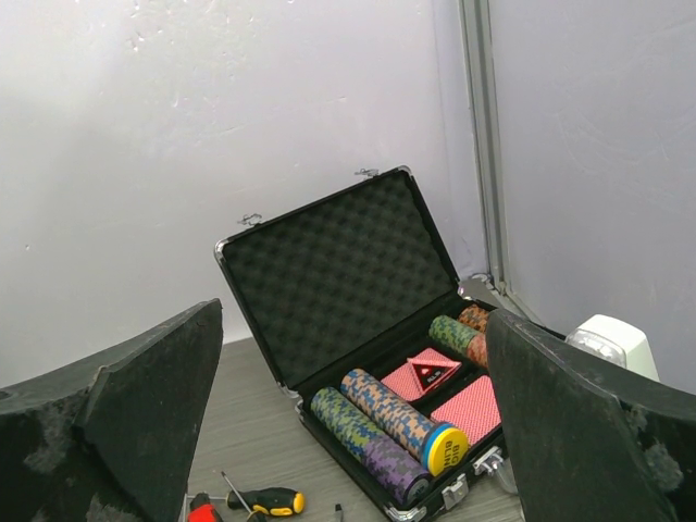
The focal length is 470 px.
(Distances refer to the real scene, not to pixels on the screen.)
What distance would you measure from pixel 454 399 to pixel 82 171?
0.595m

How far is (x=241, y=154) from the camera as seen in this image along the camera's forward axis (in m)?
0.697

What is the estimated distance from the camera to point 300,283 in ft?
1.960

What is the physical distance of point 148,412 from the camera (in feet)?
0.332

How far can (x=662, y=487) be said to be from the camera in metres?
0.060

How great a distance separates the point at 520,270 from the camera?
736 millimetres

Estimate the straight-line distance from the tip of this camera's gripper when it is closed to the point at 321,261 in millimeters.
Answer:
463

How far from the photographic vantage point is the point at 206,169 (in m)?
0.698

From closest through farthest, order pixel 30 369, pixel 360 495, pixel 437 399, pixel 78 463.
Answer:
pixel 78 463, pixel 360 495, pixel 437 399, pixel 30 369

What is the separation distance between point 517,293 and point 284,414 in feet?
1.386

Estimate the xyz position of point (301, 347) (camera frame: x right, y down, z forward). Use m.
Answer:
(-0.058, 0.108, 0.592)

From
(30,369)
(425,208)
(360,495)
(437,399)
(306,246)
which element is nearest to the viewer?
(360,495)

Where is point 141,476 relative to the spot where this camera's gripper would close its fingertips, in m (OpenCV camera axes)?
(-0.044, 0.027, -0.051)

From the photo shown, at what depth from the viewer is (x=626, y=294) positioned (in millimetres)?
483

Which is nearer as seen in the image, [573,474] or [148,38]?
[573,474]

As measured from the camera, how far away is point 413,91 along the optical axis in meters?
0.693

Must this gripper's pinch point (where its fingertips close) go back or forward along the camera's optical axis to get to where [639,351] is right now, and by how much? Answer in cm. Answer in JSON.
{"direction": "forward", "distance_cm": 14.6}

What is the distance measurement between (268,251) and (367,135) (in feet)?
0.832

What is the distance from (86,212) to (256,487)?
468 mm

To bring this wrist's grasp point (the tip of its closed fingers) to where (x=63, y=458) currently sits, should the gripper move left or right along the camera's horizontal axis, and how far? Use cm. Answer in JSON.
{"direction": "left", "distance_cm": 4.5}

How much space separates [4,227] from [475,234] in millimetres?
727

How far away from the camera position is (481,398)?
51.9cm

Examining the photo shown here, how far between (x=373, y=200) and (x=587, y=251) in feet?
0.909

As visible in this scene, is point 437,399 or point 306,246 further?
point 306,246

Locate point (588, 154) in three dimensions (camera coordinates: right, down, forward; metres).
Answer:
(0.257, -0.113, 0.492)

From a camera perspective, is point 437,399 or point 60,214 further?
point 60,214

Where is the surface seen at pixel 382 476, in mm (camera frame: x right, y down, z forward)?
(33, 204, 442)
